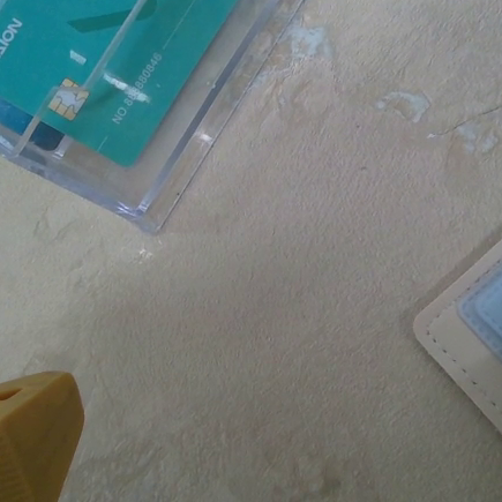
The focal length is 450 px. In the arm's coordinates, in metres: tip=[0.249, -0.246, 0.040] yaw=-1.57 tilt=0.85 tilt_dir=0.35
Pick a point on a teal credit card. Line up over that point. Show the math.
Teal credit card: at (44, 37)
Going straight down, the gripper lands at: (335, 384)
Offset right in the image ≈ -0.074 m
Offset up in the image ≈ 0.097 m
Image right, in the arm's axes = (cos(yaw), sin(yaw)) = (cos(-1.57), sin(-1.57)) = (0.001, -1.000)
Image up, in the arm's axes = (-sin(yaw), cos(yaw)) = (1.000, 0.001)
Move = offset right × image right + offset up × image up = -0.074 × (0.001, -1.000) + 0.097 × (1.000, 0.001) = (0.097, 0.074) m
Goal = tip + move = (0.249, -0.246) + (0.097, 0.074) = (0.346, -0.172) m
Distance to move = √(0.097² + 0.074²) = 0.122 m
Lined up already (within 0.02 m)? 0.122 ≥ 0.02, so no
